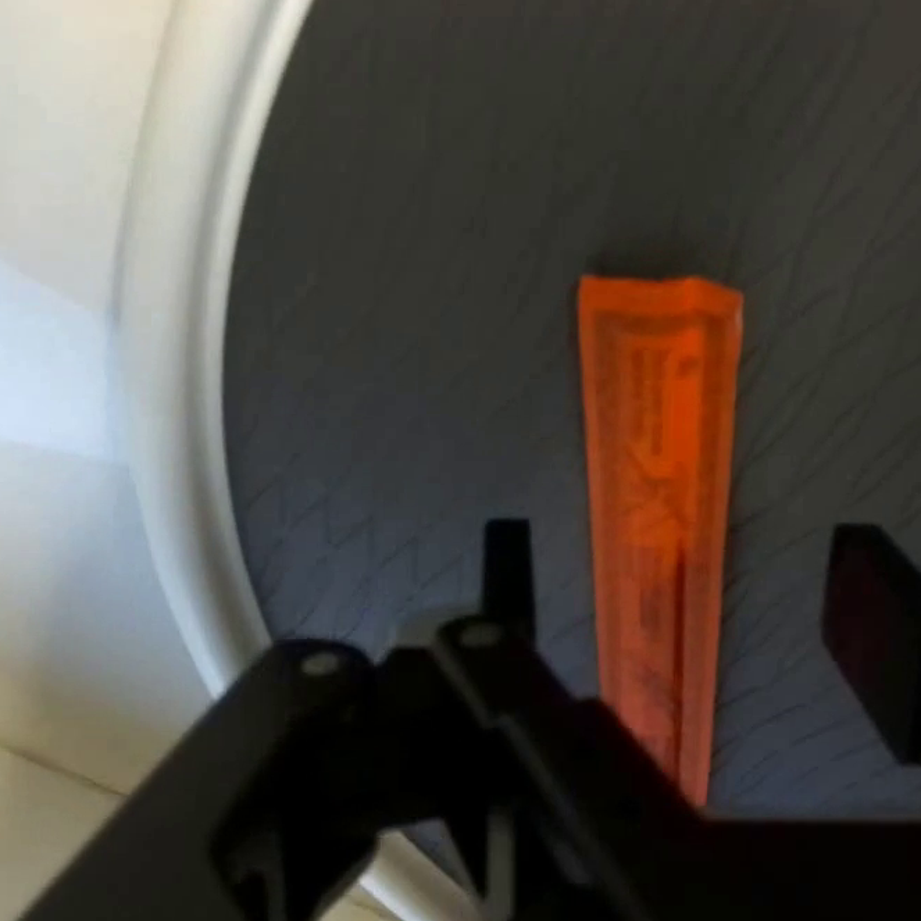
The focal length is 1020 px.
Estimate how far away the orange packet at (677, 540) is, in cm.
19.0
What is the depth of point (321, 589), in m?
0.228
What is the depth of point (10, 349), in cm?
22.5
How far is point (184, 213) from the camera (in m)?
0.169
